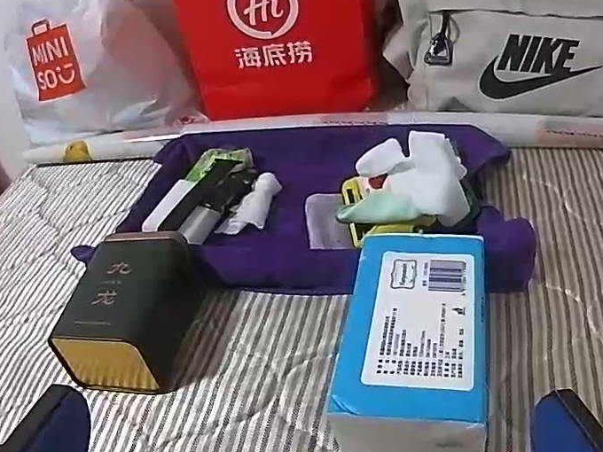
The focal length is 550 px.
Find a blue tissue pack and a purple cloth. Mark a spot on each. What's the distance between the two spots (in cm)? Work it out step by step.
Blue tissue pack: pixel (417, 336), depth ≈ 32.3 cm
Purple cloth: pixel (275, 256), depth ≈ 44.0 cm
Offset in the image plane ≈ 10.3 cm
Depth offset = 44.0 - 32.3 = 11.7 cm
Total distance = sqrt(offset in the image plane^2 + depth offset^2) = sqrt(10.3^2 + 11.7^2) = 15.6 cm
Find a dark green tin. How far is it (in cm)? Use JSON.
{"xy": [124, 314], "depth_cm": 37.1}
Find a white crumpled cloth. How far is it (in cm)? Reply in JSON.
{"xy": [421, 167], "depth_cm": 43.4}
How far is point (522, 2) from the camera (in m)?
0.537
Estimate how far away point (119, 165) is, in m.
0.680
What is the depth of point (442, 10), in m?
0.571
